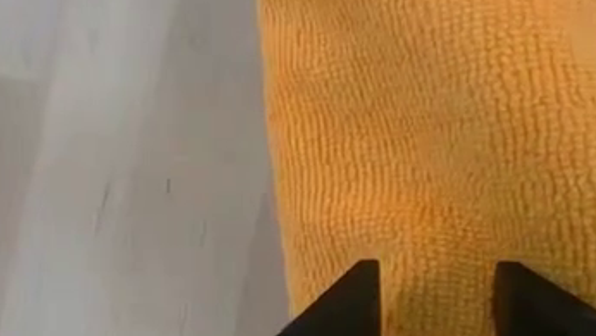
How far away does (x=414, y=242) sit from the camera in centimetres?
11.3

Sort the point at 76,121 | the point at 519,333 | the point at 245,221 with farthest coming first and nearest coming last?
the point at 76,121 → the point at 245,221 → the point at 519,333

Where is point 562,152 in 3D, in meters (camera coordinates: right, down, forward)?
(0.050, -0.003, 0.100)

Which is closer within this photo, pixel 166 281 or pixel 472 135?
pixel 472 135

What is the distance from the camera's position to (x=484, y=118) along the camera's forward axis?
0.107 metres

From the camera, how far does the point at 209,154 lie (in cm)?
16.7

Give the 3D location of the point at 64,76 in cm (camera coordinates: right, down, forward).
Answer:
(-7.6, -3.0, 19.7)

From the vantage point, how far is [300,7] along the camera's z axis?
13.4 cm

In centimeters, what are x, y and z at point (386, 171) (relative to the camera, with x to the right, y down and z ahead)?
(1.9, 0.1, 11.9)

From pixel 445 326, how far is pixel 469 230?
2.0 cm

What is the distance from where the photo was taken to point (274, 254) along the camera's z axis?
15.3 centimetres

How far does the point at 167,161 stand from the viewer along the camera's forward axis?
0.174 meters

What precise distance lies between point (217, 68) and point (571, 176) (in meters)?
0.108

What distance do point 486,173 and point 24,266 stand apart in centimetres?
15.5

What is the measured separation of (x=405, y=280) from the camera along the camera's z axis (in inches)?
4.40

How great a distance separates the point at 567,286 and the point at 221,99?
11.0 centimetres

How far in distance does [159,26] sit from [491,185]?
12.0 cm

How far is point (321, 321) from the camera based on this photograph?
81mm

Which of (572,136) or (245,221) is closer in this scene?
(572,136)

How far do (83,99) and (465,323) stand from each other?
0.469 ft

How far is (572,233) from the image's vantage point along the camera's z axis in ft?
0.319

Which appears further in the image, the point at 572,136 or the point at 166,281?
the point at 166,281

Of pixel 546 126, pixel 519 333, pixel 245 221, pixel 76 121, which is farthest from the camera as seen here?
pixel 76 121
